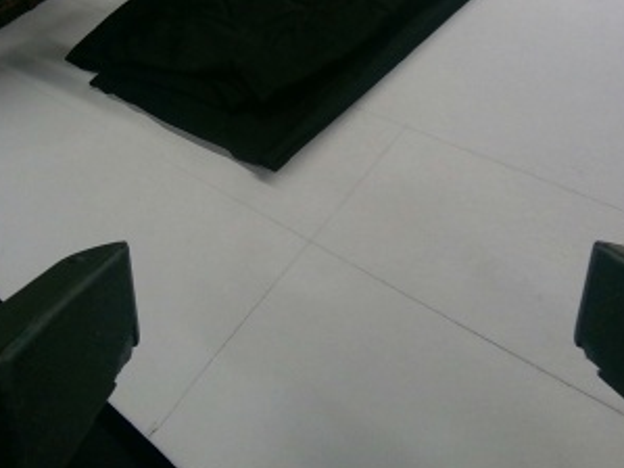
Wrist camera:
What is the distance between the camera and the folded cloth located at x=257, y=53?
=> The depth is 27.7 cm.
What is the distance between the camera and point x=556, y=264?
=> The depth is 20.2 cm.
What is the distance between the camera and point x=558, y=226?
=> The depth is 21.3 cm.
